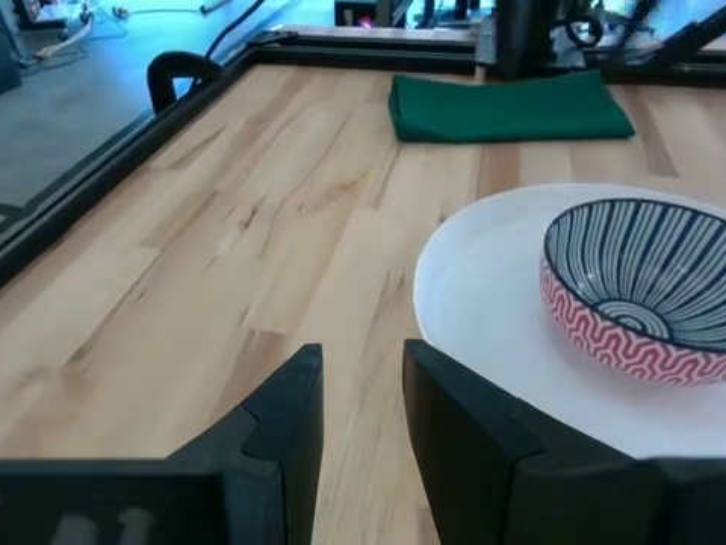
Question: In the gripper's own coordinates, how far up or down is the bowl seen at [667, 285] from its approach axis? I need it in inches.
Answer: 2.0 down

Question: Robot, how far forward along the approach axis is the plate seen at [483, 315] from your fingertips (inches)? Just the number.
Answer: 7.4

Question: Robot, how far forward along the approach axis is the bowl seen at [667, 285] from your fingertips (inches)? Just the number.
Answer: 7.1

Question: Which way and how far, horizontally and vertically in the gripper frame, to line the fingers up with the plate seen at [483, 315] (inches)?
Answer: 3.8 to the right, 2.9 down

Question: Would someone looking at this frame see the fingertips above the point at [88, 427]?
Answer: yes

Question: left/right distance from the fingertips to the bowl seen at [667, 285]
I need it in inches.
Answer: 8.0 to the right

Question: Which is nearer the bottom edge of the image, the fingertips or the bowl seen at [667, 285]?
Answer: the fingertips

